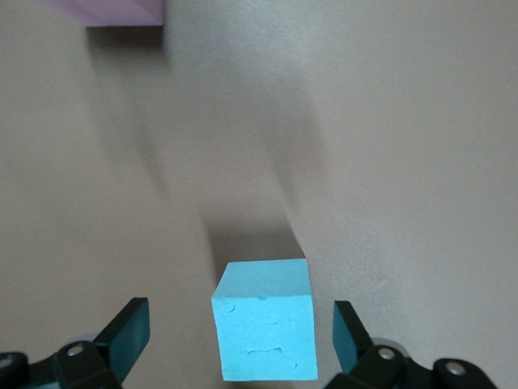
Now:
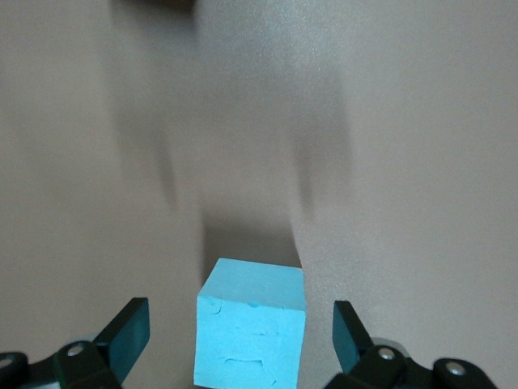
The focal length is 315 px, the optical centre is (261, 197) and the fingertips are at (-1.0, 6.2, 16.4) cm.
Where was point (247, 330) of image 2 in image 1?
[261, 321]
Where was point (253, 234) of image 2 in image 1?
[255, 235]
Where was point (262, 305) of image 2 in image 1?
[271, 297]
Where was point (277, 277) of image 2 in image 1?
[282, 270]
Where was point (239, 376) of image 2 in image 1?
[263, 365]
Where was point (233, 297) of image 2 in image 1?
[244, 294]
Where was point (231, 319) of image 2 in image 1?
[245, 314]
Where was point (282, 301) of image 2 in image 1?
[289, 289]
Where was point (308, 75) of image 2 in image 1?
[276, 81]
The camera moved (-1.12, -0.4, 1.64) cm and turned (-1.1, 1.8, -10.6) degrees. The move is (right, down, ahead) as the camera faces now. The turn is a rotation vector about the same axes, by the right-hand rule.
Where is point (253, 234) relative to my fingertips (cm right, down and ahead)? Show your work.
In image 1: (255, 235)
Lens distortion: small
With the camera's turn undone = (255, 235) rotated by (1.1, -1.8, 10.6) degrees = (239, 226)
Shift in x = 239 - 253 = -14 px
Pixels from centre = 239 - 261 = -22 px
Depth = (focal length · move right - pixels from centre · move ahead) / shift = (315 · (-1.12) - (-22) · 1.64) / (-14) = (-352.8 - (-36.08)) / (-14) = -316.72 / (-14) = 22.6 cm
Right of the camera = (x - centre x) · depth / focal length = (253 - 261) · 22.6 / 315 = -0.6 cm
Down from the camera = (y - centre y) · depth / focal length = (234 - 197) · 22.6 / 315 = 2.7 cm
From the fingertips = (right, down, depth) - fingertips = (-0.6, 2.7, 22.6) - (-1.0, 6.2, 16.4) = (0.4, -3.5, 6.2) cm
Is that point where the fingertips would close? no
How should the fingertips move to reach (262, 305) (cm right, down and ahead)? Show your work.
In image 1: (271, 297)
Lens distortion: small
With the camera's turn undone = (271, 297) rotated by (1.1, -1.8, 10.6) degrees = (243, 290)
Shift in x = 243 - 262 = -19 px
Pixels from centre = 243 - 261 = -18 px
Depth = (focal length · move right - pixels from centre · move ahead) / shift = (315 · (-1.12) - (-18) · 1.64) / (-19) = (-352.8 - (-29.52)) / (-19) = -323.28 / (-19) = 17.0 cm
Right of the camera = (x - centre x) · depth / focal length = (262 - 261) · 17.0 / 315 = 0.1 cm
Down from the camera = (y - centre y) · depth / focal length = (305 - 197) · 17.0 / 315 = 5.8 cm
From the fingertips = (right, down, depth) - fingertips = (0.1, 5.8, 17.0) - (-1.0, 6.2, 16.4) = (1.1, -0.4, 0.6) cm
Is that point where the fingertips would close? maybe
